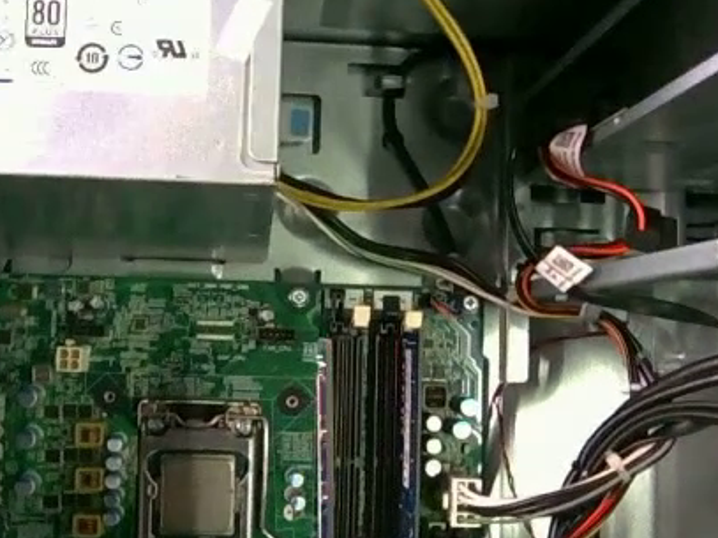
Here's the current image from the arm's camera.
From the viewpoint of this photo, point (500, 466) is 12.1 inches away.
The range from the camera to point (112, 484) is 10.4 inches.
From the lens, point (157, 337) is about 11.1 inches away.
